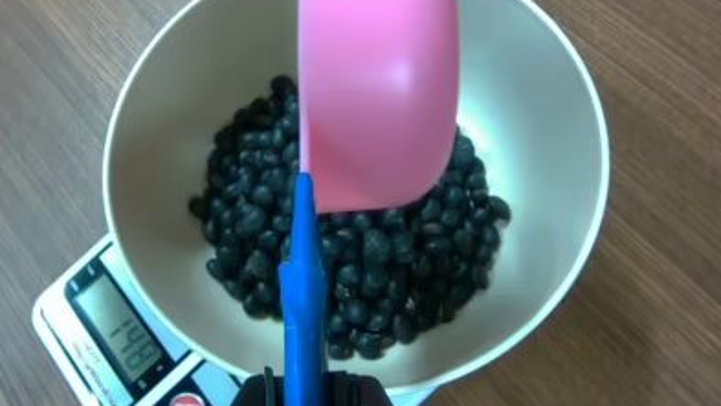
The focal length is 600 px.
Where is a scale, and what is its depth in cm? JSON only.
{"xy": [153, 392], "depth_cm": 25.8}
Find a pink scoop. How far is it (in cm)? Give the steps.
Location: (378, 6)
Endpoints: (299, 64), (457, 64)
Apparent size = 457 - 299 = 158 px
True size ~ 3.3 cm
Depth = focal length * true size / apparent size = 600 * 3.3 / 158 = 12.5 cm
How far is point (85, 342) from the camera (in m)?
0.271
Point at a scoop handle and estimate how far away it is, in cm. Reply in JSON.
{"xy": [299, 272], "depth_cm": 9.0}
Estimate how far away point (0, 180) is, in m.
0.330
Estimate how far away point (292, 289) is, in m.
0.088
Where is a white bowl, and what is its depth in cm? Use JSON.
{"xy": [210, 61], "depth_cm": 24.4}
